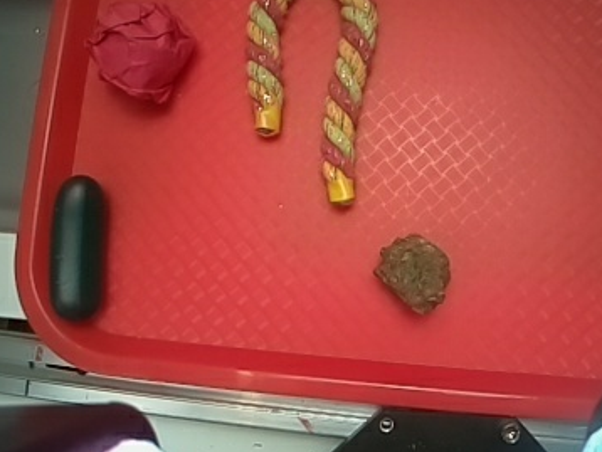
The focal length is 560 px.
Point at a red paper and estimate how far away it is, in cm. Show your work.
Location: (140, 44)
Edge pixels: (119, 87), (162, 3)
Apparent size = sqrt((162 - 119)^2 + (87 - 3)^2) = 94 px
Actual size: about 4.6 cm
Distance from the camera = focal length * actual size / apparent size = 560 * 4.6 / 94 = 27.4 cm
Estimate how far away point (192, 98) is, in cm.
29.5
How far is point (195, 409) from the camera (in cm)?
28.4
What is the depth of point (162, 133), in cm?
29.4
